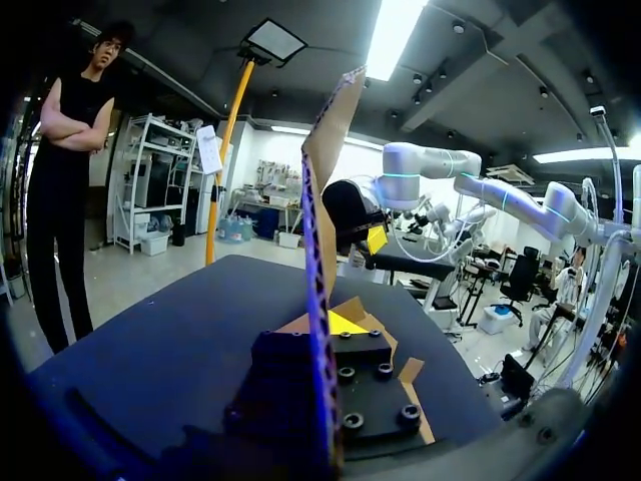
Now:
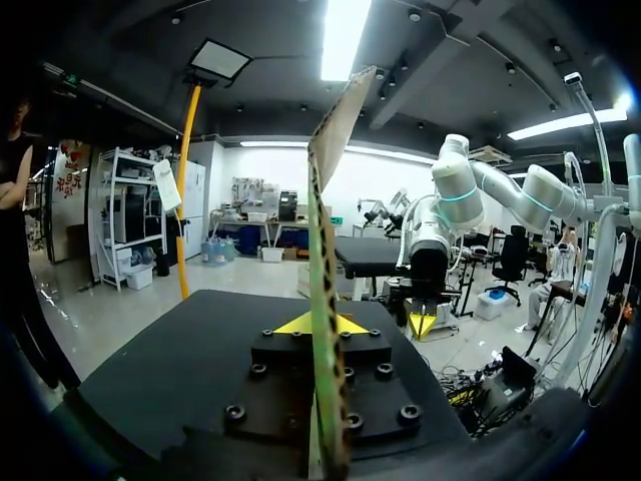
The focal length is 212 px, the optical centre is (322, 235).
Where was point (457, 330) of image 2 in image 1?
[460, 338]
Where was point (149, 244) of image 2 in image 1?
[168, 212]
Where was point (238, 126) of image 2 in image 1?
[272, 110]
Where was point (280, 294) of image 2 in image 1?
hidden
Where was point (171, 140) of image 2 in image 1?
[203, 115]
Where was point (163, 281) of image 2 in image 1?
[177, 250]
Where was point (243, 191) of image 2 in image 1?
[268, 175]
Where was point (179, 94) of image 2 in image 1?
[217, 71]
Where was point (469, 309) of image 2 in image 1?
[473, 320]
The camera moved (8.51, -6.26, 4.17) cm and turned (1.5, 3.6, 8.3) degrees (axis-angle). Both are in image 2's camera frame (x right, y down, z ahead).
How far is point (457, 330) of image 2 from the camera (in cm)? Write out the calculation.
Same point in image 1: (460, 338)
Lens distortion: too large to triangulate
Depth by eye ≈ 165.3 cm
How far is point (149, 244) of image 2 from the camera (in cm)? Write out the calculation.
Same point in image 1: (168, 212)
Lens distortion: too large to triangulate
Depth by eye ≈ 253.7 cm
